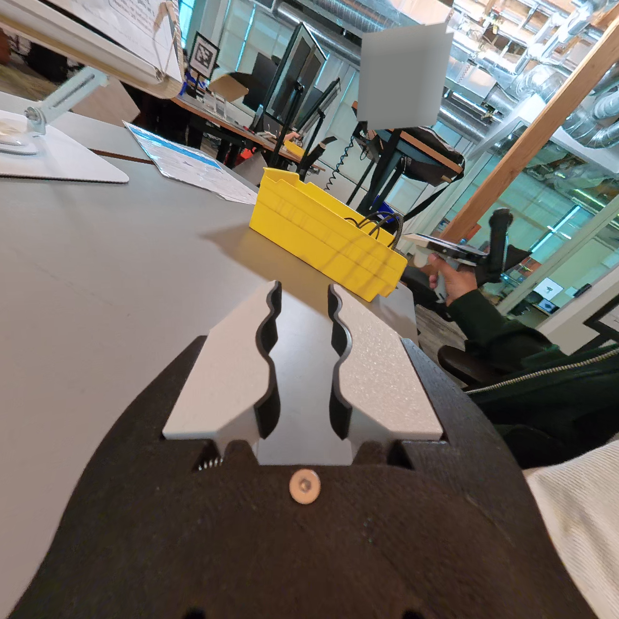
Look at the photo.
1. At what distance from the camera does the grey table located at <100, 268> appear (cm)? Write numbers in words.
Twenty-two centimetres
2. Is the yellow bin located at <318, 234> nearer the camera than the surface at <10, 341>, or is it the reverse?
The surface at <10, 341>
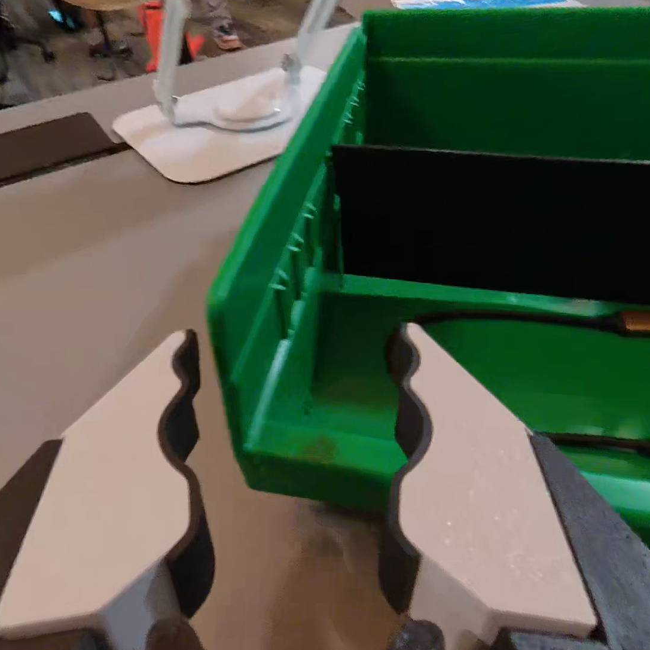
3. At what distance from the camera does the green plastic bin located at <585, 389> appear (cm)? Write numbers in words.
Twenty-three centimetres
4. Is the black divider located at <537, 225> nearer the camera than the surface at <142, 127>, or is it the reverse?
The black divider located at <537, 225>
